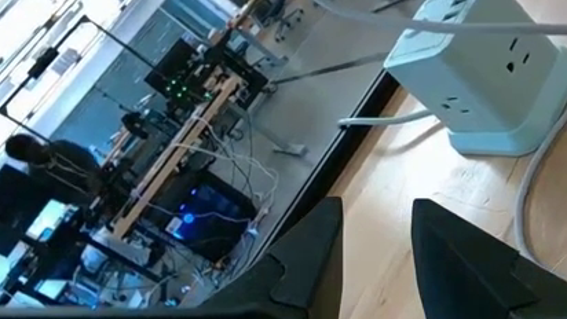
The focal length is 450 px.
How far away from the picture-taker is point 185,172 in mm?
3102

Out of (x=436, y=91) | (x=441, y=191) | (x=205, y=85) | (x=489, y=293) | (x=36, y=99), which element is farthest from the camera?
(x=36, y=99)

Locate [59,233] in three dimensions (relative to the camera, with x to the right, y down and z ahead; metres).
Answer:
(-1.483, 0.487, 3.204)

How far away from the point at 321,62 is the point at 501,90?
149.43 inches

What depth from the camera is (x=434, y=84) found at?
26.2cm

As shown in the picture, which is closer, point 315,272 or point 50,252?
point 315,272

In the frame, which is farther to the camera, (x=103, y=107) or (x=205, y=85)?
(x=103, y=107)

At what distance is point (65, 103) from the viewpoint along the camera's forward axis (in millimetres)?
3896

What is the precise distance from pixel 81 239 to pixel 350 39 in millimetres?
2556

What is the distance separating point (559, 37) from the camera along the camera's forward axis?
29.1 cm

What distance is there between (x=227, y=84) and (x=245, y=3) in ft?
6.220

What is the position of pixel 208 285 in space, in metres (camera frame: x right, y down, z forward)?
(-0.498, 0.853, 3.160)

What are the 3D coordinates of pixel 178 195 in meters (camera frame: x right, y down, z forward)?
(-0.690, 0.239, 3.100)

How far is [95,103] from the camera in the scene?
395.5 centimetres

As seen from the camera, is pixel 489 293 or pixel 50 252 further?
pixel 50 252

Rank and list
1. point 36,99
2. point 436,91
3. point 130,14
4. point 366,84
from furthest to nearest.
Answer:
point 130,14 > point 36,99 > point 366,84 > point 436,91

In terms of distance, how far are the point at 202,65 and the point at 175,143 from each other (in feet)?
2.790

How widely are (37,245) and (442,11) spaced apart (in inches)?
131.67

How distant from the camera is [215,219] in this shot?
3.159 metres

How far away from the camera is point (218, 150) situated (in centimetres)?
328.8

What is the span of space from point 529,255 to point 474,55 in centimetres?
11.1

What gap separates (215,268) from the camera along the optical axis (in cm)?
322.6

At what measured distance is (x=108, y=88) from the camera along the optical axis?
3954 mm
